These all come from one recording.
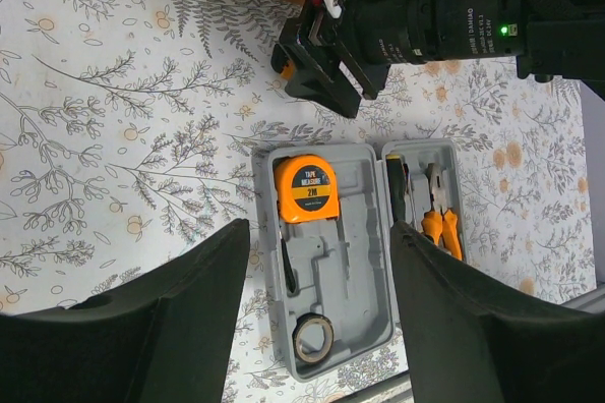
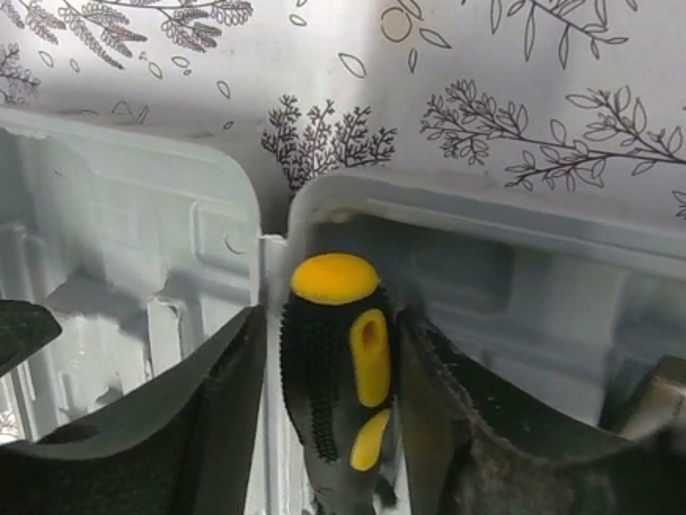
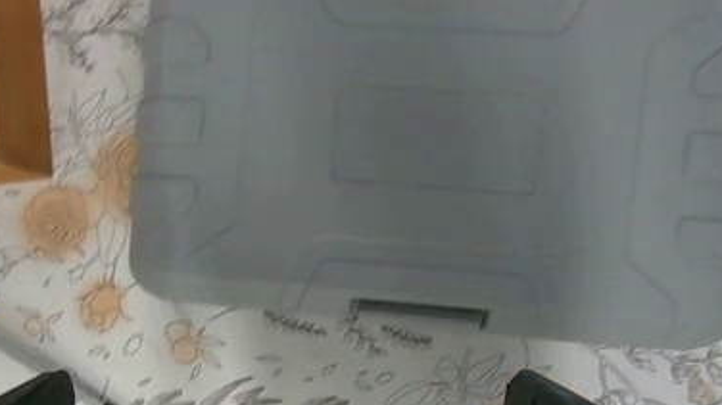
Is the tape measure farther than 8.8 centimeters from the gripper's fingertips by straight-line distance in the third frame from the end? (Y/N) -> Y
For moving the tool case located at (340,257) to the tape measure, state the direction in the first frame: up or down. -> up
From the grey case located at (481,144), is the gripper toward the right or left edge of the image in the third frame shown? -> left
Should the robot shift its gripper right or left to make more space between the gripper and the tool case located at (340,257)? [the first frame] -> left
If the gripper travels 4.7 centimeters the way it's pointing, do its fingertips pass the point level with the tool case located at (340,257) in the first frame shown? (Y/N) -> N
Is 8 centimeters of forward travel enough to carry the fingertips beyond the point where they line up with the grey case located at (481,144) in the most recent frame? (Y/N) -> N
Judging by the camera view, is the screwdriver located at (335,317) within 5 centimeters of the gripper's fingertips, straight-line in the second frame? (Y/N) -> Y
